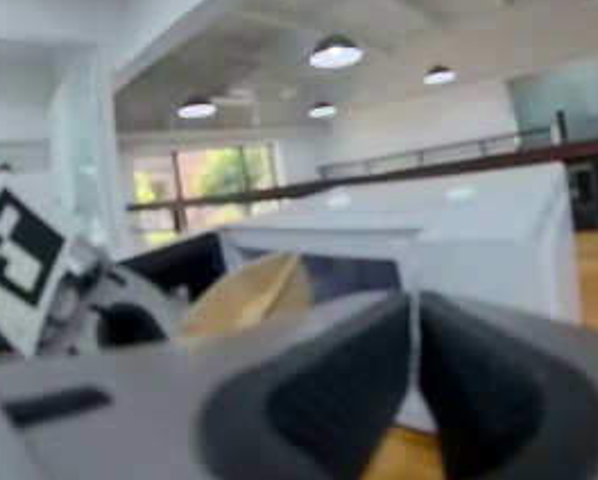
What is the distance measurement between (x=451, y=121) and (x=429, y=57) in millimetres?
1173

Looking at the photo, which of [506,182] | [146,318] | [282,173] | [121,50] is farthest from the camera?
[282,173]

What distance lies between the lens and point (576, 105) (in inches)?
139.12

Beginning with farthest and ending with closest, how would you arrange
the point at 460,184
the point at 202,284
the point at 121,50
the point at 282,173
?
the point at 282,173
the point at 121,50
the point at 202,284
the point at 460,184

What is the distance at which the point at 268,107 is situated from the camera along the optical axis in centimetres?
567.0

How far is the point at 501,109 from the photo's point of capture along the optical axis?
415.7 centimetres

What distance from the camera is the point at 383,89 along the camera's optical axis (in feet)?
17.39

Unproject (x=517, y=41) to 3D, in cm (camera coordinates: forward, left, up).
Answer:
(374.4, -318.3, 286.6)

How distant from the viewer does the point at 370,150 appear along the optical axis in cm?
573.8

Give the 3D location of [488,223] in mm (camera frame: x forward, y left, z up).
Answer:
(229, -137, 6)

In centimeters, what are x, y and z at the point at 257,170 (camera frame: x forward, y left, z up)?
(617.0, 76.6, 118.5)

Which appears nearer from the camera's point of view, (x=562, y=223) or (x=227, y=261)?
(x=562, y=223)

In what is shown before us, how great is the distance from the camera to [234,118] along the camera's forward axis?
5.69 meters

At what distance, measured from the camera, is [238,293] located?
14.49 inches

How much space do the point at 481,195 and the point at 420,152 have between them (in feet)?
17.42

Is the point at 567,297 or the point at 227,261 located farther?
the point at 227,261

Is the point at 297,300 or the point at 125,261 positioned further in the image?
the point at 125,261

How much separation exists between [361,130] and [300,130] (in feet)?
3.56

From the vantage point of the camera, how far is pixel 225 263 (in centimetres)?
52.1

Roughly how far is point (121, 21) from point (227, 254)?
331.9 centimetres

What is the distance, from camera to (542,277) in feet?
0.71

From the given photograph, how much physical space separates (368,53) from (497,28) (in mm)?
2314

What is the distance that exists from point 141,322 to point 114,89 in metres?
3.53
